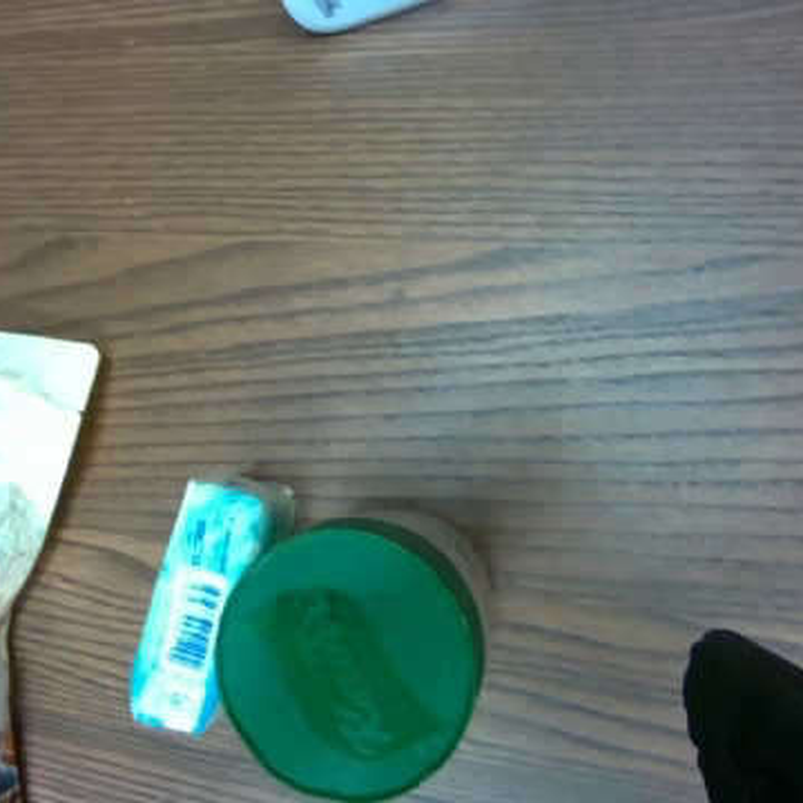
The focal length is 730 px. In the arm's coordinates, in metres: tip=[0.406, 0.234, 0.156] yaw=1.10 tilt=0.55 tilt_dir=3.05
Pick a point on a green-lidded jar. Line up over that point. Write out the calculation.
Green-lidded jar: at (349, 656)
Spot straight below the gripper: (415, 573)
Offset right in the image ≈ -0.016 m
Offset up in the image ≈ -0.021 m
Image right, in the arm's axes = (cos(yaw), sin(yaw)) = (cos(1.10), sin(1.10)) = (0.454, 0.891)
Image up, in the arm's axes = (-sin(yaw), cos(yaw)) = (-0.891, 0.454)
Move = offset right · image right + offset up · image up = -0.016 · (0.454, 0.891) + (-0.021) · (-0.891, 0.454) = (0.011, -0.024) m
Goal = tip + move = (0.406, 0.234) + (0.011, -0.024) = (0.417, 0.210) m
Length of the move = √(0.011² + (-0.024)²) = 0.026 m
Lined up already (within 0.02 m)? 0.026 ≥ 0.02, so no
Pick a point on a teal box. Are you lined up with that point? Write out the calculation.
Teal box: at (201, 603)
Spot straight below the gripper: (415, 573)
Offset right in the image ≈ -0.070 m
Offset up in the image ≈ -0.017 m
Image right, in the arm's axes = (cos(yaw), sin(yaw)) = (cos(1.10), sin(1.10)) = (0.454, 0.891)
Image up, in the arm's axes = (-sin(yaw), cos(yaw)) = (-0.891, 0.454)
Move = offset right · image right + offset up · image up = -0.070 · (0.454, 0.891) + (-0.017) · (-0.891, 0.454) = (-0.017, -0.070) m
Goal = tip + move = (0.406, 0.234) + (-0.017, -0.070) = (0.389, 0.164) m
Length of the move = √((-0.017)² + (-0.070)²) = 0.072 m
Lined up (within 0.02 m)? 0.072 ≥ 0.02, so no
